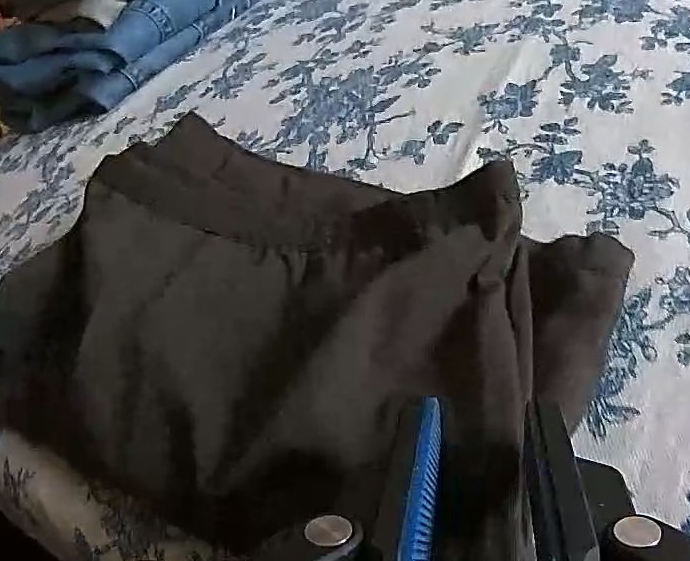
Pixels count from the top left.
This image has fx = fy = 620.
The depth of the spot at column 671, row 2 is 14 inches.
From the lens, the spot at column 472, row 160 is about 11 inches away.
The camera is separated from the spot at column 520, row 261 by 8 inches.
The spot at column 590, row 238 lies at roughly 8 inches from the camera.
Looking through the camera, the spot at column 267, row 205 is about 10 inches away.
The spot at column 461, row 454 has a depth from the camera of 6 inches.
